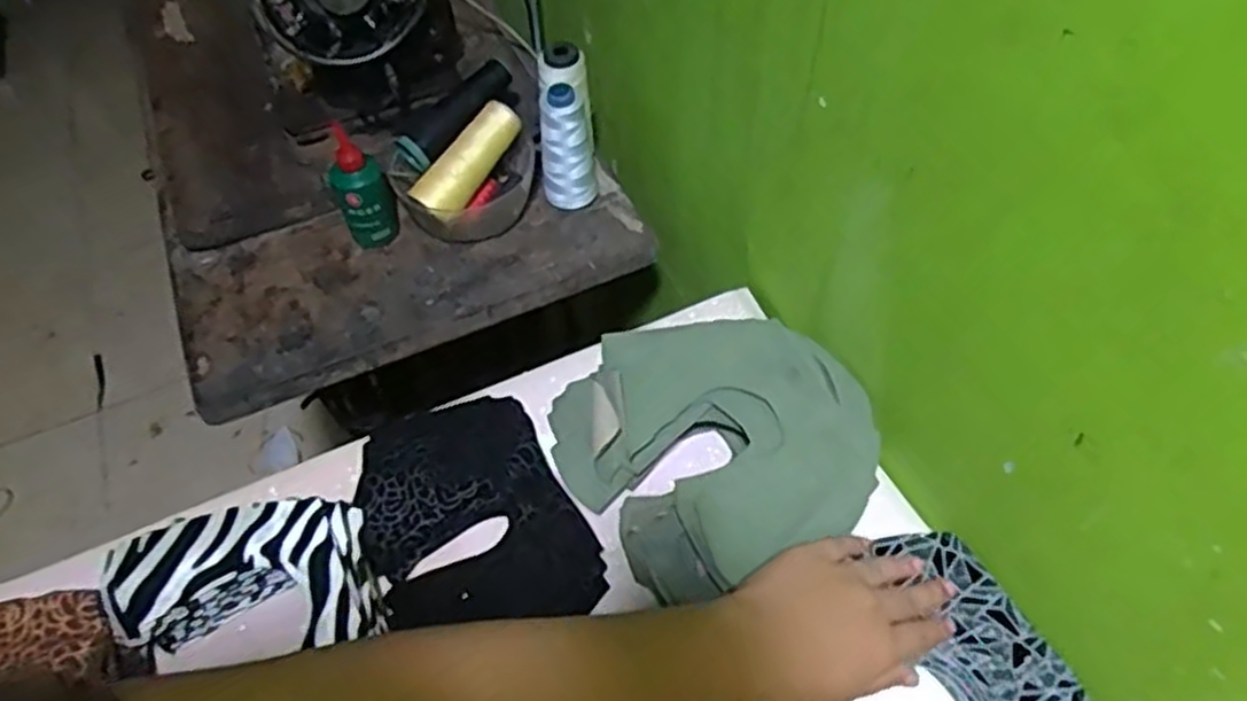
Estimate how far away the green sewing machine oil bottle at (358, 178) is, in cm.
70.8
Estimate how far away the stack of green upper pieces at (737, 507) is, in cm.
55.0
